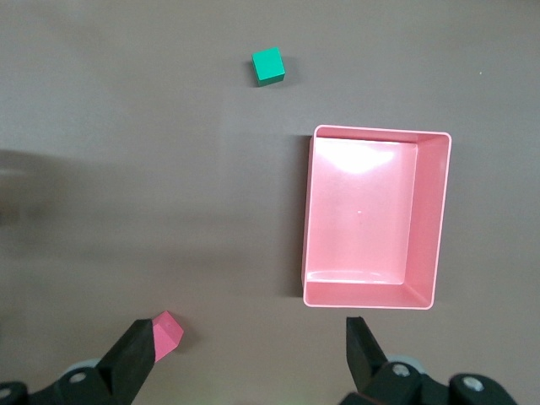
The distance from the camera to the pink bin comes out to 67 cm.
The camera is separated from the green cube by 58 cm.
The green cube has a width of 5 cm.
